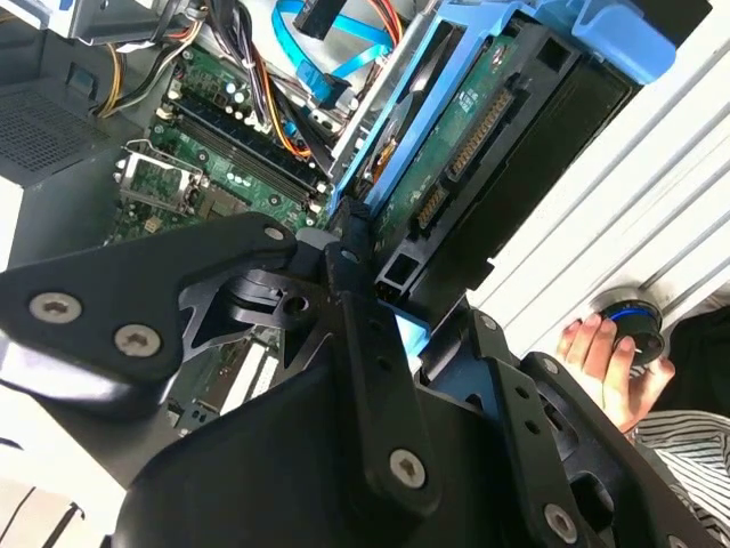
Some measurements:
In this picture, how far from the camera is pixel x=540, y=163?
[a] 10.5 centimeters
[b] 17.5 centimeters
a

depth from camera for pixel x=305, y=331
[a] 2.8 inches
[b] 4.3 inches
b

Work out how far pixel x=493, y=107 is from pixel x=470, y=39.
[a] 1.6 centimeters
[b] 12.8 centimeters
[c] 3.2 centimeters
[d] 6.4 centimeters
c

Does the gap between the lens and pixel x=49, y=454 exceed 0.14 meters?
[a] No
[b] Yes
a

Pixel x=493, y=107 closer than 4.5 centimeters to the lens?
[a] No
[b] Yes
a

